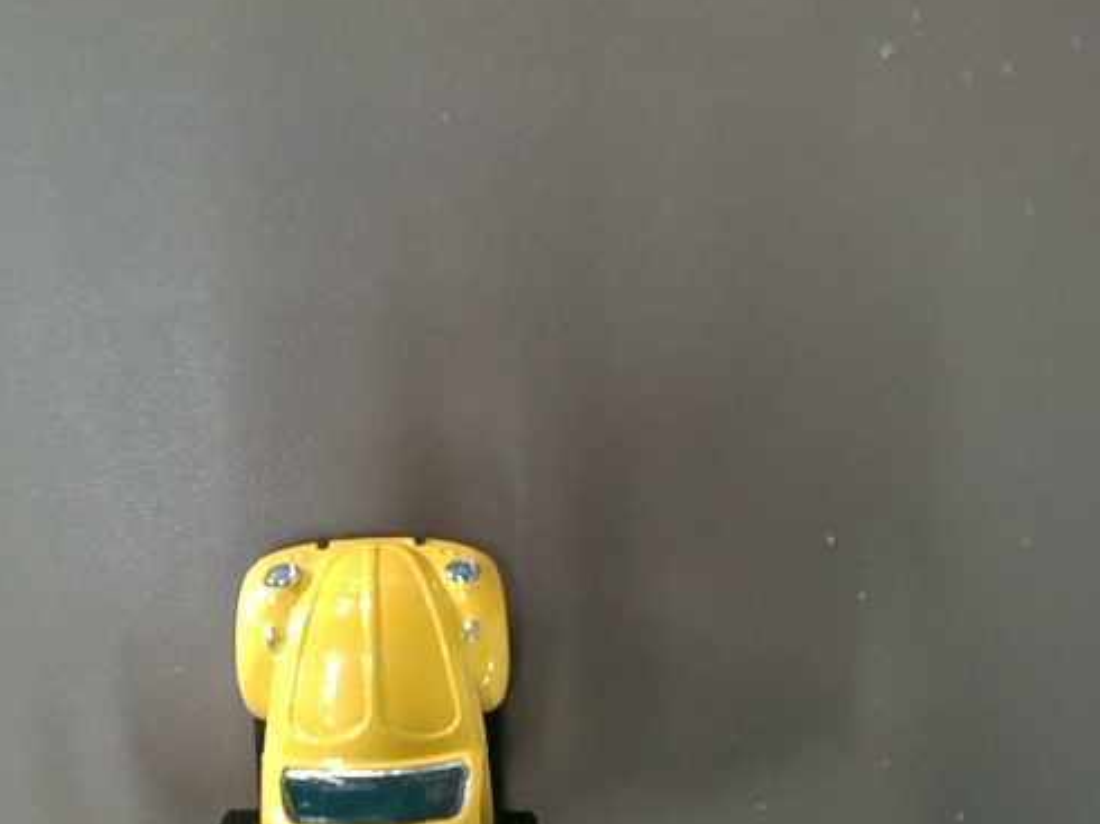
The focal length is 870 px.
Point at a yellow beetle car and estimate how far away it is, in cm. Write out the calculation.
Position in the image: (373, 641)
Edge pixels: (260, 797), (491, 797)
Span in the image = 491 - 260 = 231 px
Actual span ~ 3.7 cm
Distance = focal length * actual span / span in the image = 870 * 3.7 / 231 = 13.9 cm
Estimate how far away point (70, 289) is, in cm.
15.7
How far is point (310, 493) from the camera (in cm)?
16.4
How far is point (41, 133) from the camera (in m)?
0.154
